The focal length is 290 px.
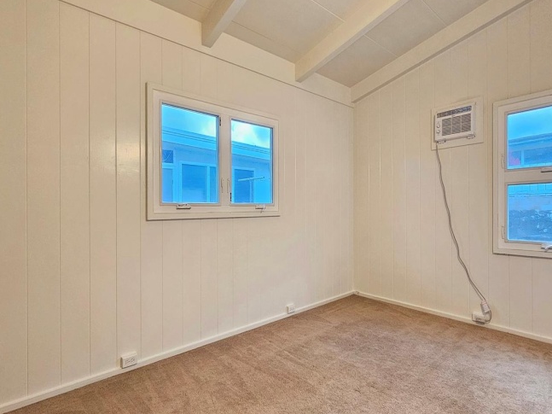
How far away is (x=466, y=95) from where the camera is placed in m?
3.01

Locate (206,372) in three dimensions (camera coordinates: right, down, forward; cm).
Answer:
(-50, 121, 207)

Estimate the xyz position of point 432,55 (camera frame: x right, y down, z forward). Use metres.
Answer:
(1.71, -1.65, 3.15)

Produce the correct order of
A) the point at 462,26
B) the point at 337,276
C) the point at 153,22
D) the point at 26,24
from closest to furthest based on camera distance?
the point at 26,24 → the point at 153,22 → the point at 462,26 → the point at 337,276

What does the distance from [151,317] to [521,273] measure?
3291 millimetres

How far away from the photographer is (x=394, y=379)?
1.93m

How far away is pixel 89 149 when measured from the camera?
2.03 meters

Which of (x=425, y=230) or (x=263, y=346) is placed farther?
(x=425, y=230)

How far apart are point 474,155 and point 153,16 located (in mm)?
3186

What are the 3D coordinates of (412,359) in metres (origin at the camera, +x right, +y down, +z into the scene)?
(1.08, 1.20, 2.19)

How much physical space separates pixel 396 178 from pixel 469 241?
3.56 ft

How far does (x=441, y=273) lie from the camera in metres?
3.14

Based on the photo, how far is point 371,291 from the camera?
12.5 feet

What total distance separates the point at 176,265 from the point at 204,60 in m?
1.78

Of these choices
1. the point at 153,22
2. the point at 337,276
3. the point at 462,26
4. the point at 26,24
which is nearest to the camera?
the point at 26,24

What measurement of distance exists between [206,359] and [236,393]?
1.75 feet

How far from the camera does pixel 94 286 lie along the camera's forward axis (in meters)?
2.01

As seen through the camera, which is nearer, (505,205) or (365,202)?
(505,205)

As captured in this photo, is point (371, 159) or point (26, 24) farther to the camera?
point (371, 159)

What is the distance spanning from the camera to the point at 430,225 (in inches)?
128

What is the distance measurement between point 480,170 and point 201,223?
9.15 ft

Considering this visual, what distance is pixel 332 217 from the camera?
3.74 m

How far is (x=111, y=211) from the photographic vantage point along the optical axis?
209 cm
